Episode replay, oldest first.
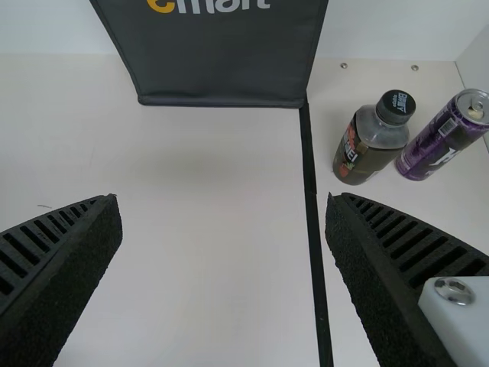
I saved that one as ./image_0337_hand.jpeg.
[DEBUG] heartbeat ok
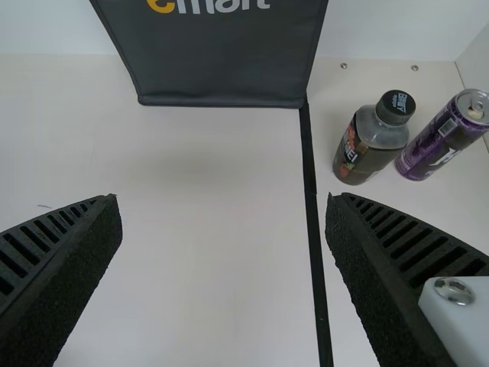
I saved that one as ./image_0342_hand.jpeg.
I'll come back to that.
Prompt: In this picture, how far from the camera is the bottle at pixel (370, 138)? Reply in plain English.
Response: The distance between the camera and the bottle at pixel (370, 138) comes out to 14.7 inches.

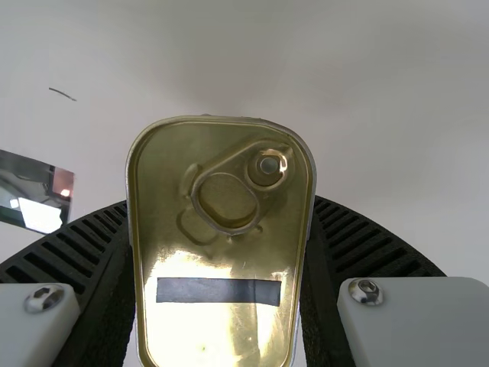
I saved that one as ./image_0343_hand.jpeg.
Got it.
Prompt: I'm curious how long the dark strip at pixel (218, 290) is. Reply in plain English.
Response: The overall length of the dark strip at pixel (218, 290) works out to 1.5 inches.

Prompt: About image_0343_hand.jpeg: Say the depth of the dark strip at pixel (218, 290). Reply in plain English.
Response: Seen from the camera, the dark strip at pixel (218, 290) lies at a depth of 3.7 inches.

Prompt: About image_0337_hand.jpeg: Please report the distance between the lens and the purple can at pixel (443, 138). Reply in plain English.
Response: Looking through the camera, the purple can at pixel (443, 138) is about 15.4 inches away.

